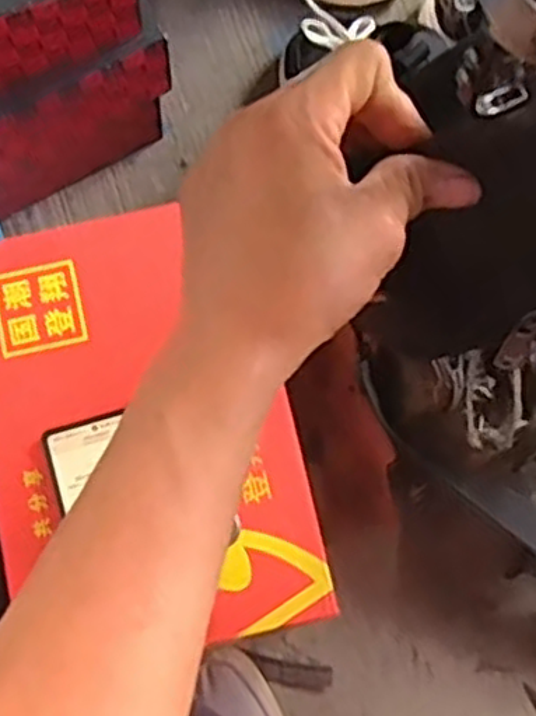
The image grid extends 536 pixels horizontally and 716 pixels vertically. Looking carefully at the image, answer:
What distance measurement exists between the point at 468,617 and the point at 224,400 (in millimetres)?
492

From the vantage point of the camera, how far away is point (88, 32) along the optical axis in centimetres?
60.0

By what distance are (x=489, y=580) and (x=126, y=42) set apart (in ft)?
1.654

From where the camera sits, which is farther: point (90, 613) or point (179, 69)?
point (179, 69)

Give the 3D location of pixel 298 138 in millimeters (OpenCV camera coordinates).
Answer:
(10, -77, 308)

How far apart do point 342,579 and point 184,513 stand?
0.450 meters

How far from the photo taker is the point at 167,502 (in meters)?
0.284

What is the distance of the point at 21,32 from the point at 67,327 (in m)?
0.200

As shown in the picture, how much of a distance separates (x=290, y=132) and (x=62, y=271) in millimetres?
357

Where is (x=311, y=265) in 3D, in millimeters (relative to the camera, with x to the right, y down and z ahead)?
(15, -32, 308)

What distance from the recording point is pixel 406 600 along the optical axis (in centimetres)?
71.1

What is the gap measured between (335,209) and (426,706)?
1.675ft

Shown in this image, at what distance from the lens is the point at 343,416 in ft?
2.364

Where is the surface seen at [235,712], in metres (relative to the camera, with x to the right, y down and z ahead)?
(-0.024, 0.258, 0.634)

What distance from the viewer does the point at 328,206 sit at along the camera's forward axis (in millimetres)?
312

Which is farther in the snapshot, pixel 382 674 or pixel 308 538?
pixel 382 674

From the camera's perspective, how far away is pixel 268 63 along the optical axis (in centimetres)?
79.7

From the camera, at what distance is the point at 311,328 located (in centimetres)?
30.9

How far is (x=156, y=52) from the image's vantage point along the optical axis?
2.133 ft

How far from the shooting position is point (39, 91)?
61.9 centimetres

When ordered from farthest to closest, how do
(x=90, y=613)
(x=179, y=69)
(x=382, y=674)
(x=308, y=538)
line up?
(x=179, y=69), (x=382, y=674), (x=308, y=538), (x=90, y=613)

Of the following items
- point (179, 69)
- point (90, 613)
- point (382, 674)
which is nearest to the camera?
point (90, 613)

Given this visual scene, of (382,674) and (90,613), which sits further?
(382,674)
